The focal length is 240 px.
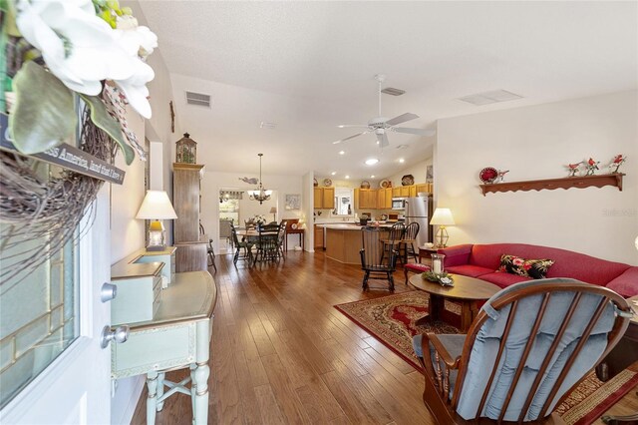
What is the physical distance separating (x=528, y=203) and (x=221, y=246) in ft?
27.6

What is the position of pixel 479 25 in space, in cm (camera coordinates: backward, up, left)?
(-214, 165, -142)

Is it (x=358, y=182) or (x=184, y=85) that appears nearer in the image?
(x=184, y=85)

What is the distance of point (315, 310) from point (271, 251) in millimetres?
3343

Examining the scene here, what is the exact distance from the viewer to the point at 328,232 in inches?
264

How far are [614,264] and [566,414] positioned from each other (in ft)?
7.15

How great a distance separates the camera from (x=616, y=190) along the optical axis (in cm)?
299

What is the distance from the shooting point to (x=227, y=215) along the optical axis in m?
10.5

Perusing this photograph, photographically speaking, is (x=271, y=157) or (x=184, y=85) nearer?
(x=184, y=85)

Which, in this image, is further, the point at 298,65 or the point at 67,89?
the point at 298,65

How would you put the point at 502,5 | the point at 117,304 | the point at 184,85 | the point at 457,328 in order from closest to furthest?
the point at 117,304 → the point at 502,5 → the point at 457,328 → the point at 184,85

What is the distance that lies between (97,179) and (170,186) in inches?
126

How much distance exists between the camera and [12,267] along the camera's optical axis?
465 millimetres

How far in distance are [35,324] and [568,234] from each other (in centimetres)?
485

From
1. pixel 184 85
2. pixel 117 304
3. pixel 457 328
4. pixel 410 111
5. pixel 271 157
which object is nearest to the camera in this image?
pixel 117 304

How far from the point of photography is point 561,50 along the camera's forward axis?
2.40m

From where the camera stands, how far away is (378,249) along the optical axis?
4281mm

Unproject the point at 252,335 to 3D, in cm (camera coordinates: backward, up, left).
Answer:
(-250, -127, 68)

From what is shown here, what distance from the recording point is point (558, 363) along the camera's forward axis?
1.03 metres

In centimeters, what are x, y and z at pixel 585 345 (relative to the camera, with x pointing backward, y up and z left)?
(-101, -56, -111)

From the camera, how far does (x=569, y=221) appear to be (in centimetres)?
328

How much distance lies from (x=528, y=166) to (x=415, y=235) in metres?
2.65

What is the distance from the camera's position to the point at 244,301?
3.45 m
